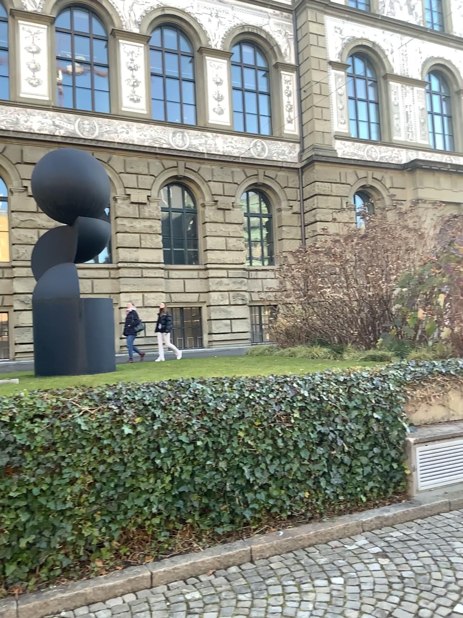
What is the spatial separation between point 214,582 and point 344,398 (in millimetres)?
1950

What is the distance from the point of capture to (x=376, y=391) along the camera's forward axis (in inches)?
185

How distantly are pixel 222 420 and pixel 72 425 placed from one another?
45.1 inches

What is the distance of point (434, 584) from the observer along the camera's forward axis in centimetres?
319

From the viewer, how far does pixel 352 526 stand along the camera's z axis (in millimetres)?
4043

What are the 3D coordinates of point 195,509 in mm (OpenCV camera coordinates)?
(-261, 1534, 3799)

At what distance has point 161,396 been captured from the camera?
394cm

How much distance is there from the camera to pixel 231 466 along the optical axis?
3953 mm

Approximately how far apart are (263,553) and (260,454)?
2.40 feet

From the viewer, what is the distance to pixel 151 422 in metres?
3.77

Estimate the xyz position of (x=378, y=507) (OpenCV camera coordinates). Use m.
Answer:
(1.26, 1.74, 4.37)

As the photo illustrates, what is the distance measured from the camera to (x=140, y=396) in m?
3.85

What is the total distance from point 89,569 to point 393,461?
8.91 feet

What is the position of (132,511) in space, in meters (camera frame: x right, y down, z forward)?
(-0.69, 1.47, 3.59)

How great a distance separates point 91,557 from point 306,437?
1880 mm

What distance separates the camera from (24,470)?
3332 mm

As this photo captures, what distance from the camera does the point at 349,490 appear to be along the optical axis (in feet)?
14.4
